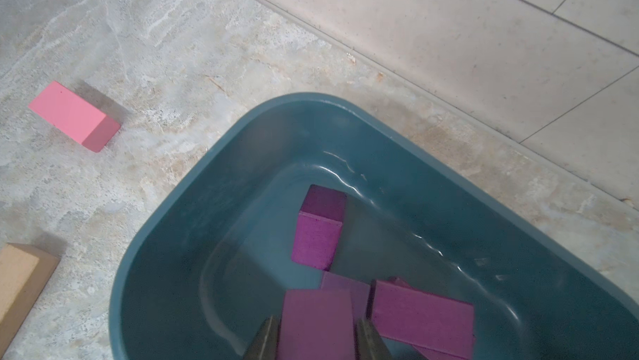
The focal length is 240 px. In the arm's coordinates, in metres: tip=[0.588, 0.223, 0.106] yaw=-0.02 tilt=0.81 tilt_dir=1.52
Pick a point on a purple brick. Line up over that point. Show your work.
Purple brick: at (316, 351)
Spot straight below the gripper: (321, 323)
Gap right in the image ≈ -0.003 m
Gap up in the image ≈ -0.003 m
Image right, in the arm's axes = (cos(yaw), sin(yaw)) = (cos(-0.02), sin(-0.02)) = (1.000, -0.020)
Image up, in the arm's axes = (-sin(yaw), cos(yaw)) = (0.020, 1.000)
Move = gap right × image right + gap up × image up = -0.003 × (1.000, -0.020) + (-0.003) × (0.020, 1.000) = (-0.003, -0.003) m
New position = tip + move = (0.588, 0.223) + (-0.003, -0.003) = (0.585, 0.220) m
Length of the move = √((-0.003)² + (-0.003)²) = 0.004 m
Already lined up (within 0.02 m)? 0.004 < 0.02, so yes
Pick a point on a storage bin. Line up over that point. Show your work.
Storage bin: at (193, 208)
Spot straight below the gripper: (321, 323)
Gap right in the image ≈ -0.072 m
Gap up in the image ≈ 0.051 m
Image right, in the arm's axes = (cos(yaw), sin(yaw)) = (cos(-0.02), sin(-0.02)) = (1.000, -0.020)
Image up, in the arm's axes = (-sin(yaw), cos(yaw)) = (0.020, 1.000)
Move = gap right × image right + gap up × image up = -0.072 × (1.000, -0.020) + 0.051 × (0.020, 1.000) = (-0.071, 0.052) m
New position = tip + move = (0.588, 0.223) + (-0.071, 0.052) = (0.517, 0.275) m
Length of the move = √((-0.071)² + 0.052²) = 0.088 m
Already lined up (within 0.02 m)? 0.088 ≥ 0.02, so no
